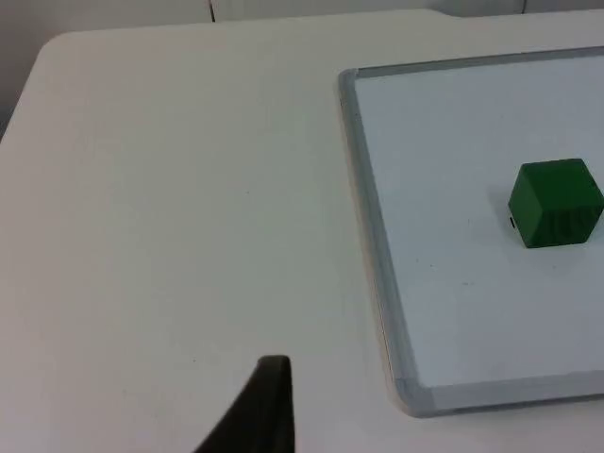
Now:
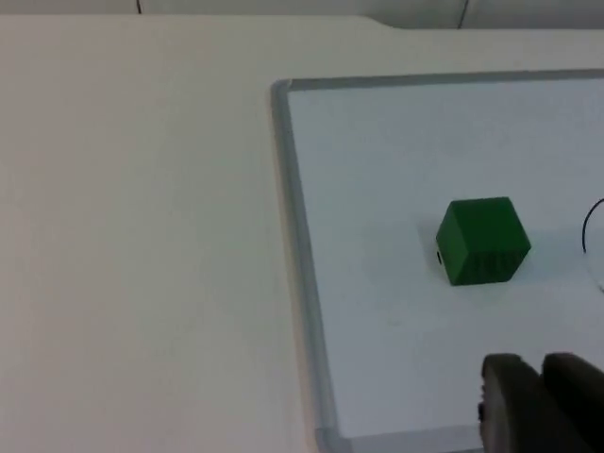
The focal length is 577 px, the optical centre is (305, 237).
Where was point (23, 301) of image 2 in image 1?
[122, 270]
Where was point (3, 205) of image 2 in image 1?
[101, 190]
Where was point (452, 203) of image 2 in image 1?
[523, 166]
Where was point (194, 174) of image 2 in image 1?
[270, 157]
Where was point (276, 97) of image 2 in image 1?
[343, 85]
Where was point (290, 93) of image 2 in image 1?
[357, 81]
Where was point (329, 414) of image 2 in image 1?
[409, 367]
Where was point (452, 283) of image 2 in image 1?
[527, 245]
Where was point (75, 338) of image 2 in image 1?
[170, 301]
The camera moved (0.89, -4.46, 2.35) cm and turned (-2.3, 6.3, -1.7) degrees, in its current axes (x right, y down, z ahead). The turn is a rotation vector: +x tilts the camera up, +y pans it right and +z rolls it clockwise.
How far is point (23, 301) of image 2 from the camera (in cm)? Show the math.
Match in image 1: (122, 270)
Lens distortion: small
Corrected for the turn = (122, 270) rotated by (2.3, -6.3, 1.7) degrees = (49, 241)
Parallax in y = 241 - 301 = -60 px
Pixels from centre = 241 - 237 = 4 px
Depth = (focal length * move down - pixels from centre * move ahead) / parallax = (577 * (-4.46) - 4 * 2.35) / (-60) = (-2573.42 - 9.4) / (-60) = -2582.82 / (-60) = 43.0 cm
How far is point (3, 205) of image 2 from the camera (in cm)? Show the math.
Match in image 1: (101, 190)
Lens distortion: small
Corrected for the turn = (101, 190) rotated by (2.3, -6.3, 1.7) degrees = (27, 156)
Parallax in y = 156 - 205 = -49 px
Pixels from centre = 156 - 237 = -81 px
Depth = (focal length * move down - pixels from centre * move ahead) / parallax = (577 * (-4.46) - (-81) * 2.35) / (-49) = (-2573.42 - (-190.35)) / (-49) = -2383.07 / (-49) = 48.6 cm
